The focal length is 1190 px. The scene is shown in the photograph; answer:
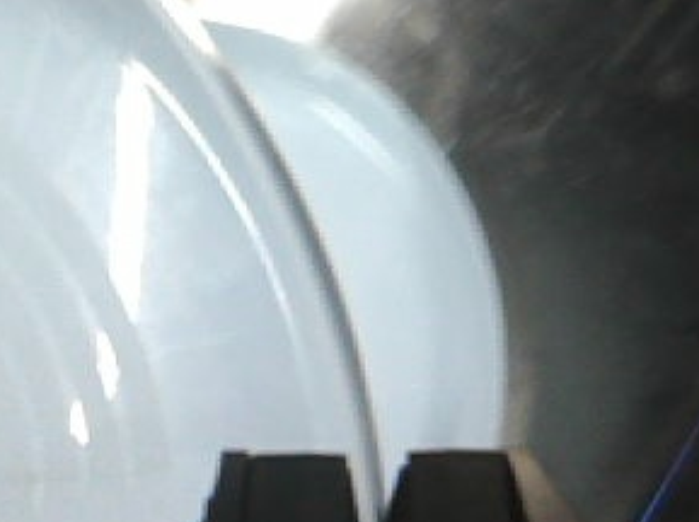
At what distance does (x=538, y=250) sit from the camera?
293 mm

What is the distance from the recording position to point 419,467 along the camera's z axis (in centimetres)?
11.2

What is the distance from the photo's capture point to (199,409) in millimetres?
144

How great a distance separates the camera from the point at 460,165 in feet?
0.98

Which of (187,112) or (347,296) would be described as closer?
(187,112)

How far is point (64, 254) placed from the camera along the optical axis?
150mm

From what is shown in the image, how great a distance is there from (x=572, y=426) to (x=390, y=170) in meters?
0.08

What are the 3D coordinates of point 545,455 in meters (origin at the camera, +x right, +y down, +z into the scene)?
(0.047, 0.046, 0.286)

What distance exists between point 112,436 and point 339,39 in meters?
0.17

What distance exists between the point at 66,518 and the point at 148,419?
2.0cm

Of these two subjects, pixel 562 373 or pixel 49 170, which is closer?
pixel 49 170

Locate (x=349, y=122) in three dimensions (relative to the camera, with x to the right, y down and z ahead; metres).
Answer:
(0.000, -0.035, 0.299)

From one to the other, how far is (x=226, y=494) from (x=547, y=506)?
0.03 m

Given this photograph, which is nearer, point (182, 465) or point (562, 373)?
point (182, 465)

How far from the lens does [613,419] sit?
284 mm

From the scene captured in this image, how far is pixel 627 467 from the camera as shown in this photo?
0.28 metres

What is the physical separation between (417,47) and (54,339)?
0.551ft

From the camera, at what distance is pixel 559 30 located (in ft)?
0.96

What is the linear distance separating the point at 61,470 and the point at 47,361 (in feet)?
0.05

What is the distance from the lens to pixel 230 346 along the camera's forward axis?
0.461ft

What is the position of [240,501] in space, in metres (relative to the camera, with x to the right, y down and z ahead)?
(-0.009, 0.021, 0.104)
